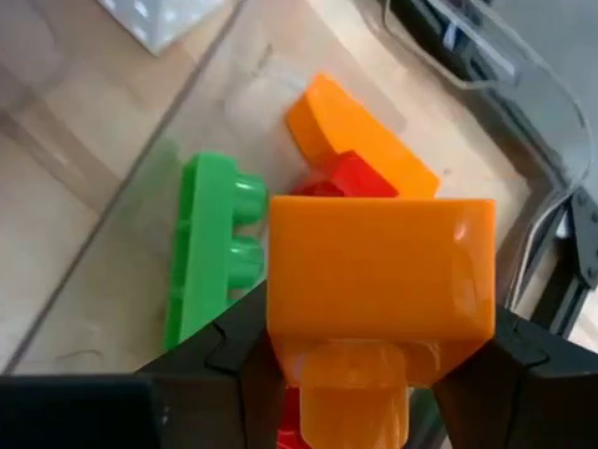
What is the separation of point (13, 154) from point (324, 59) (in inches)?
7.16

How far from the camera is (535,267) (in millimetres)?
290

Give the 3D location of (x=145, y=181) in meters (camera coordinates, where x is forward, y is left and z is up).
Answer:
(0.215, 0.079, 0.022)

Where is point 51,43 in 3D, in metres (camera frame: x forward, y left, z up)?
(0.208, 0.123, 0.090)

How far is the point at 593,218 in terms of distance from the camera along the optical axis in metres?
0.32

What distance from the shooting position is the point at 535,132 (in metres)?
0.31

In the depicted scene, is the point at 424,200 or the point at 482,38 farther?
the point at 482,38

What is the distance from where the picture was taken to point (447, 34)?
11.35 inches

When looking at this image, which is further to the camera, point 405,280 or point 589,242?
point 589,242

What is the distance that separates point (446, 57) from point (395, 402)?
27.7 centimetres

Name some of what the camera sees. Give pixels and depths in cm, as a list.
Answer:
- red brick (349, 175): 18.3 cm
- green brick (212, 261): 18.8 cm
- orange brick (380, 281): 6.5 cm

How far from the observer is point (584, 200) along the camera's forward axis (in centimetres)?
32.1

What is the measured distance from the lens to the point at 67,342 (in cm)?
19.3

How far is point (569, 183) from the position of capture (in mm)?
312

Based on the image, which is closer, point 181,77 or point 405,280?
point 405,280

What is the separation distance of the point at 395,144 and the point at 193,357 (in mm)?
200

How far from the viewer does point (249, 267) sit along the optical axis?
19.8 cm

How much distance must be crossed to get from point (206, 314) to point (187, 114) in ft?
0.37
